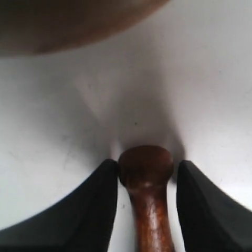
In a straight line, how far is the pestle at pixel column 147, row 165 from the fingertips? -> approximately 16 millimeters
